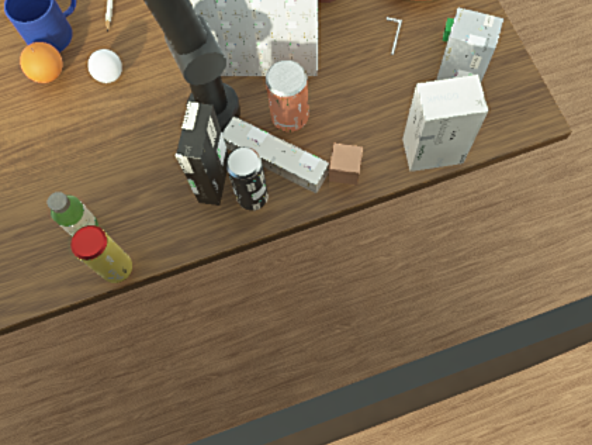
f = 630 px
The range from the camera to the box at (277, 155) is 104.5 cm.
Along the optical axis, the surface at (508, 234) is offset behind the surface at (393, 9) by 60.4 cm.
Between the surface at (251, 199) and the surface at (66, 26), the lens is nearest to the surface at (251, 199).
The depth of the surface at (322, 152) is 108.3 cm.
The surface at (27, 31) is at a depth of 111.3 cm.
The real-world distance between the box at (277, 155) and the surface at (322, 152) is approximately 8.6 cm.
